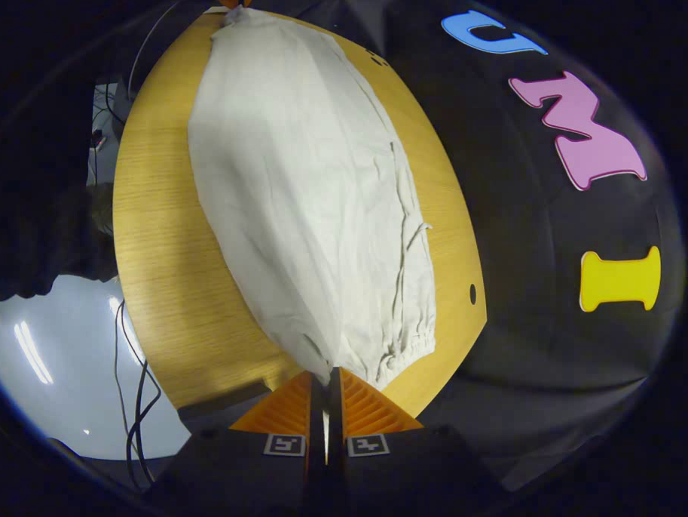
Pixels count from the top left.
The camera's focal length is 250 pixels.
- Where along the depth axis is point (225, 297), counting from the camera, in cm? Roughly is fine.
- Roughly 15 cm.
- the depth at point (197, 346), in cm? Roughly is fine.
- Around 13 cm.
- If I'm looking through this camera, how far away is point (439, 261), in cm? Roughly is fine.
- The camera is 40 cm from point (439, 261).
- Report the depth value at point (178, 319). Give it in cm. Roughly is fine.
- It's roughly 13 cm from the lens.
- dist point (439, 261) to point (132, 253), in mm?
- Estimated: 414 mm.
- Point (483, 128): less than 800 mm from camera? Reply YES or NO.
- YES.
